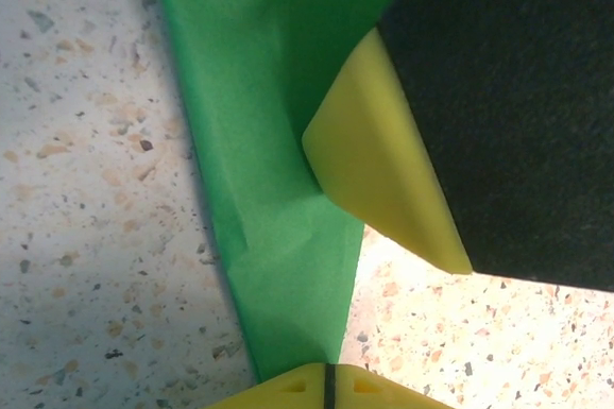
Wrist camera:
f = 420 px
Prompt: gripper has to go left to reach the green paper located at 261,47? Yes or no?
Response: Yes.

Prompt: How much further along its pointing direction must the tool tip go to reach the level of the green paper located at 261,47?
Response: Approx. 2.2 centimetres.

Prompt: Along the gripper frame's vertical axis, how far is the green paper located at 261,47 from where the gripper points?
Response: Up by 6.9 centimetres.

